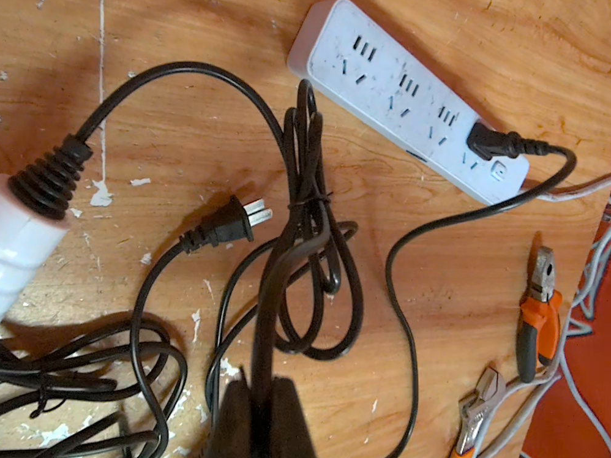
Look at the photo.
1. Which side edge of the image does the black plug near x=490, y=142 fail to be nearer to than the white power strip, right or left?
Left
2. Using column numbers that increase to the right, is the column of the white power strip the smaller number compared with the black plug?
Yes
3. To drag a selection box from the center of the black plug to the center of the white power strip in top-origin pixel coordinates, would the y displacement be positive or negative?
Negative
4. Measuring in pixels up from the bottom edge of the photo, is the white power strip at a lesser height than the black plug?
No
